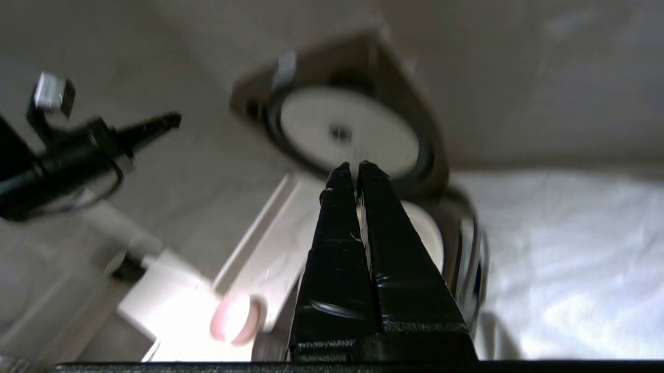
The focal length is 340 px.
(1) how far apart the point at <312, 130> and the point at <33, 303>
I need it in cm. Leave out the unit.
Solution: 116.5
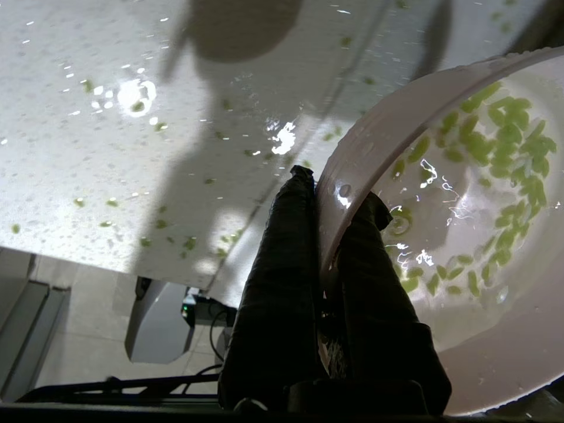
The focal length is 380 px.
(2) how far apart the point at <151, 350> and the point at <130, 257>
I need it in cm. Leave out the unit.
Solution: 95.1
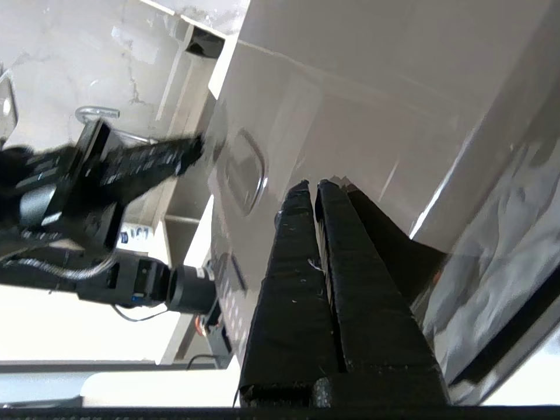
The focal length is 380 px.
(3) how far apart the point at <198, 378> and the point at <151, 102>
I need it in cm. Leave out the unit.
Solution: 102.0
